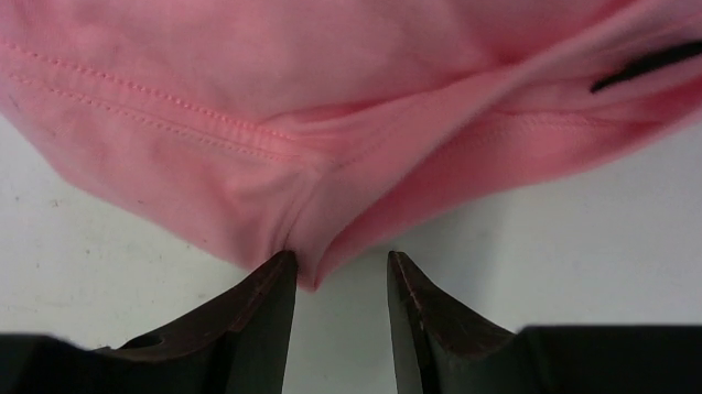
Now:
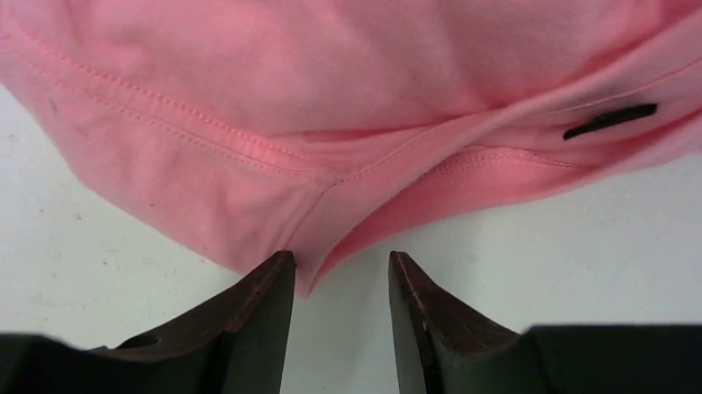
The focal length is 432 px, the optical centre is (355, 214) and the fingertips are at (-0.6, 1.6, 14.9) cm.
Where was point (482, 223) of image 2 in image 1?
[507, 204]
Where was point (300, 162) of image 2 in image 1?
[293, 145]
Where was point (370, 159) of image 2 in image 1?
[370, 136]
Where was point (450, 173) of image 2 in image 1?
[466, 146]
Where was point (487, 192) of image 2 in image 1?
[507, 167]
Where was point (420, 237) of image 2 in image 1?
[433, 223]
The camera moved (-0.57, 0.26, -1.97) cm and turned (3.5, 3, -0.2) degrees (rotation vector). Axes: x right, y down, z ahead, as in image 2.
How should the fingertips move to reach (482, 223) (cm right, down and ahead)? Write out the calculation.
Same point in image 1: (507, 204)
Lens distortion: small
Corrected for the turn = (507, 204) rotated by (-3.5, -3, 0.2) degrees = (482, 231)
Parallax in y = 231 - 223 = 8 px, too small to triangulate
Depth ~ 15.8 cm
Right of the camera = (x - centre x) * depth / focal length = (482 - 355) * 15.8 / 432 = 4.6 cm
Down from the camera = (y - centre y) * depth / focal length = (223 - 214) * 15.8 / 432 = 0.3 cm
Offset = (right, down, depth) - fingertips = (4.6, 0.3, 15.8) - (-0.6, 1.6, 14.9) = (5.2, -1.3, 0.9) cm
If I closed now, would that point be between the fingertips? no
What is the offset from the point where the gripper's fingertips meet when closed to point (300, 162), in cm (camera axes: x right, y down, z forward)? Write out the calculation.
Same point in image 1: (293, 145)
Lens distortion: small
Corrected for the turn = (293, 145) rotated by (-3.5, -3, 0.2) degrees = (270, 171)
Parallax in x = 270 - 300 = -30 px
Pixels from centre = 270 - 355 = -85 px
Depth = (focal length * move right - pixels from centre * move ahead) / parallax = (432 * (-0.57) - (-85) * (-1.97)) / (-30) = (-246.24 - 167.45) / (-30) = -413.69 / (-30) = 13.8 cm
Right of the camera = (x - centre x) * depth / focal length = (300 - 355) * 13.8 / 432 = -1.8 cm
Down from the camera = (y - centre y) * depth / focal length = (162 - 214) * 13.8 / 432 = -1.7 cm
Offset = (right, down, depth) - fingertips = (-1.8, -1.7, 13.8) - (-0.6, 1.6, 14.9) = (-1.2, -3.3, -1.1) cm
If I closed now, would that point be between the fingertips? no
